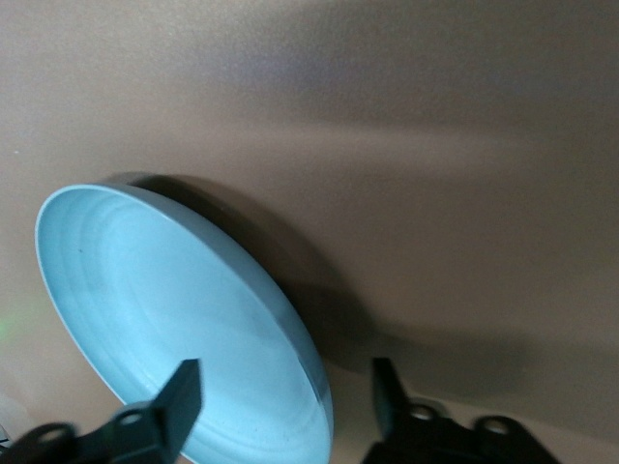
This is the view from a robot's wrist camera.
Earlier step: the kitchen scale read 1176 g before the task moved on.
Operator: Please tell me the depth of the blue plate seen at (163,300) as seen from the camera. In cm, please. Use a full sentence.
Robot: From the lens, the blue plate seen at (163,300) is about 22.8 centimetres away.
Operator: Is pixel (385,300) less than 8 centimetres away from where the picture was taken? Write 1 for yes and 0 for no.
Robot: 0
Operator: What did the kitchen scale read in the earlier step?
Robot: The kitchen scale read 1176 g.
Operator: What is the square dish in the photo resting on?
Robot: The dish is round, not square.
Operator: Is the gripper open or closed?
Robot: The gripper is open, with a gap between its two fingers.
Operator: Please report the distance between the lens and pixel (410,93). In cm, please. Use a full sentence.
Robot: Relative to the camera, pixel (410,93) sits at a depth of 10.9 centimetres.
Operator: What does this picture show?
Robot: A round, light blue dish and the two black fingers of a gripper are seen against a plain brownish surface.
